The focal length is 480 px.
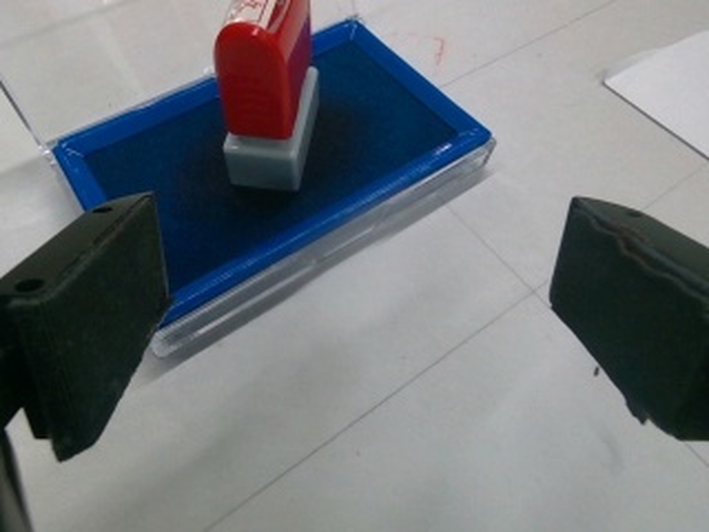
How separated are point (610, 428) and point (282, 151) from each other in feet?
0.410

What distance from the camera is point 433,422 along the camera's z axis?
0.138m

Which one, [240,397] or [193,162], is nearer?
[240,397]

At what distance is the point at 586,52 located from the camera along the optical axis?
8.99 inches

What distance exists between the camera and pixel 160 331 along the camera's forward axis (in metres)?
0.132

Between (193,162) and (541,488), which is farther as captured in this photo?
(193,162)

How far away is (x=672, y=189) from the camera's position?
0.188 metres

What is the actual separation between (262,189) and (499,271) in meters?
0.084

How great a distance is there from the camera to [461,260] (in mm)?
167

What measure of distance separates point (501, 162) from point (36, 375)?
0.563 ft

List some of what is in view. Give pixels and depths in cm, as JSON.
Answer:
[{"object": "red stamp", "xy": [264, 85], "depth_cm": 12.8}]

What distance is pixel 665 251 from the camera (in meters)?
0.075

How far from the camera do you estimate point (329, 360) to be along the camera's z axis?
0.145 m

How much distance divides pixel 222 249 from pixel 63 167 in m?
0.065

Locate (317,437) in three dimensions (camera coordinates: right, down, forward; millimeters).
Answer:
(-10, 48, 134)

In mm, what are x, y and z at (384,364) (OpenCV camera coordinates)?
(9, 30, 146)

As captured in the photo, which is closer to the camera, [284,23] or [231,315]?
[284,23]

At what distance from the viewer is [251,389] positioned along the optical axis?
139 millimetres
